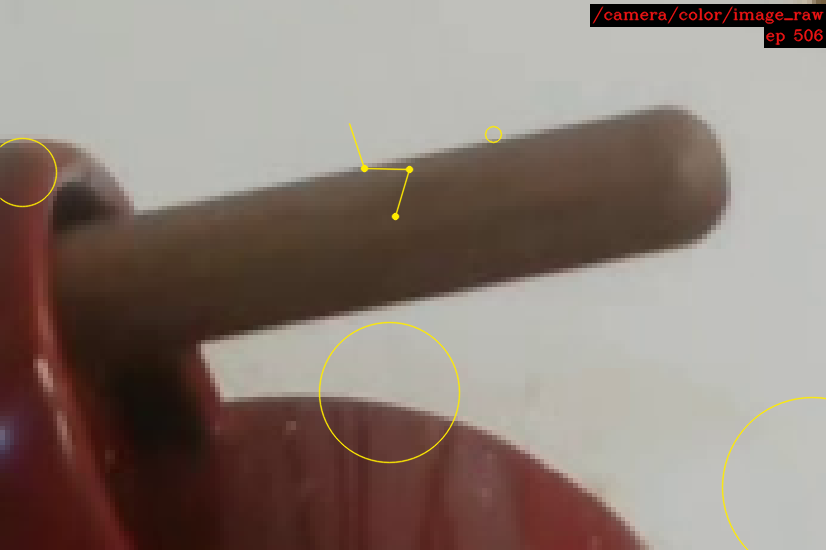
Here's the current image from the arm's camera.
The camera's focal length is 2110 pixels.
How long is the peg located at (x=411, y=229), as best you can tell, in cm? 4.4 cm
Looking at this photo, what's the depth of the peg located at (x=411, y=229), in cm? 13.5 cm
